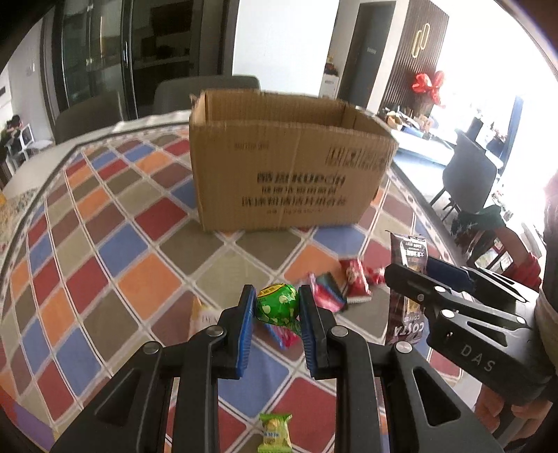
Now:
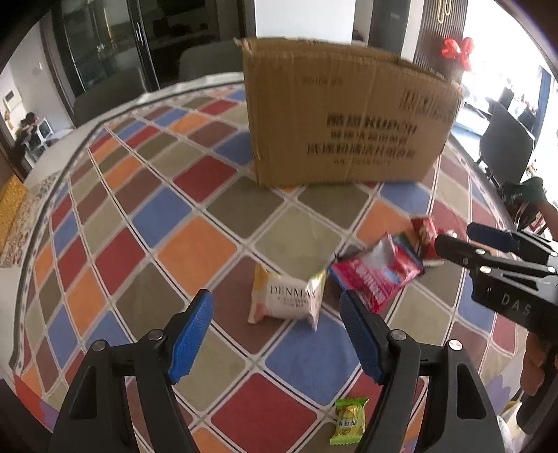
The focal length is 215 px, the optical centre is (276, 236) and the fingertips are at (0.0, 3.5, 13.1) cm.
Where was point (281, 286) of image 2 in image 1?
[210, 317]
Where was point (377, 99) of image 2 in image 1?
[303, 158]
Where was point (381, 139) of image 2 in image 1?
[309, 191]
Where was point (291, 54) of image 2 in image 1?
[224, 123]
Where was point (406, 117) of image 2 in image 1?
[333, 170]
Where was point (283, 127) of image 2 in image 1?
[219, 184]
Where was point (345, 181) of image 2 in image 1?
[279, 227]
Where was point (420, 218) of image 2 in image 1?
[349, 259]
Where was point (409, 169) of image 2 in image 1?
[342, 214]
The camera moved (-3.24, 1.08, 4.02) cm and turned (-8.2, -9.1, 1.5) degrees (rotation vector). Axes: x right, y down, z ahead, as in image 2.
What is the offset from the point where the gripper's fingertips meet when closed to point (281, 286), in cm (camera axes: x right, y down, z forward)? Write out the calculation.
In image 1: (210, 317)
Lens distortion: too large to triangulate
Estimated depth ≈ 15.7 cm
Right of the camera = (x - centre x) × depth / focal length = (281 - 276) × 15.7 / 215 = 0.4 cm
Down from the camera = (y - centre y) × depth / focal length = (286 - 236) × 15.7 / 215 = 3.7 cm
From the fingertips = (right, down, depth) - fingertips = (0.4, 3.7, 15.7) - (0.0, 3.5, 13.1) = (0.4, 0.2, 2.6) cm
Would closing now pinch that exact spot? no
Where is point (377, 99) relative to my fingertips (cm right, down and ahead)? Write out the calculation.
In image 1: (303, 158)
Lens distortion: too large to triangulate
Estimated depth ≈ 14.2 cm
Right of the camera ≈ 8.8 cm
Down from the camera ≈ -11.8 cm
From the fingertips = (right, down, depth) - fingertips = (8.8, -11.8, 14.2) - (0.0, 3.5, 13.1) = (8.8, -15.3, 1.1) cm
Would closing now pinch that exact spot? no
